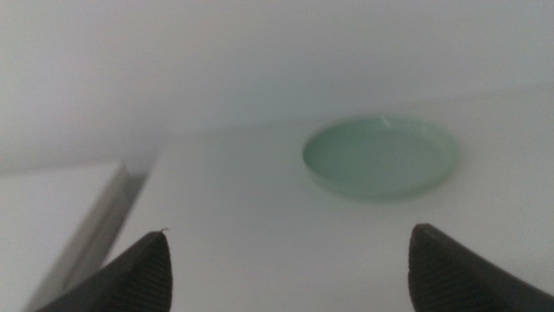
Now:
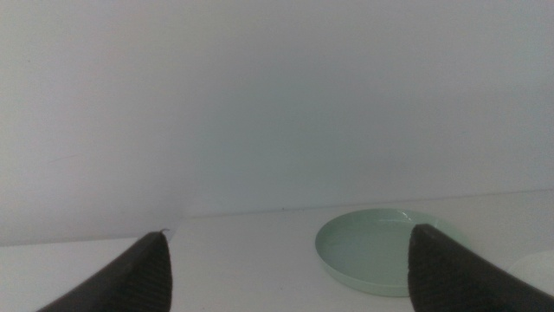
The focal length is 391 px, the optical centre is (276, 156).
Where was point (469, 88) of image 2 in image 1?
[466, 23]
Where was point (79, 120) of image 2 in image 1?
[60, 78]
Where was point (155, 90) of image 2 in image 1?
[136, 41]
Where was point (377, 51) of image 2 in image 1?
out of view
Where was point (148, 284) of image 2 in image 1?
on the gripper
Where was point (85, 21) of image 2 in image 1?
out of view
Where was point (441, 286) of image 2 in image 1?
on the gripper
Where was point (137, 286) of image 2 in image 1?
on the gripper
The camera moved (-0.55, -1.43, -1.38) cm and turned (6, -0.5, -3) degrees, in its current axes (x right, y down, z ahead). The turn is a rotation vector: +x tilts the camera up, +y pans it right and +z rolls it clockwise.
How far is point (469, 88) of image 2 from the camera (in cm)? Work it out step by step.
In image 1: (466, 23)
Lens distortion: small
Corrected for the turn = (466, 23) rotated by (-6, 0.5, 3) degrees = (470, 77)
Parallax in y = 77 − 88 = -11 px
Pixels from centre = 77 − 156 = -79 px
Depth = (focal length × move down − pixels from centre × move ahead) / parallax = (391 × (-1.43) − (-79) × (-1.38)) / (-11) = (-559.13 − 109.02) / (-11) = -668.15 / (-11) = 60.7 cm
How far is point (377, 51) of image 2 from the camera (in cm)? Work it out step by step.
In image 1: out of view, so can't triangulate
Depth ≈ 57.8 cm
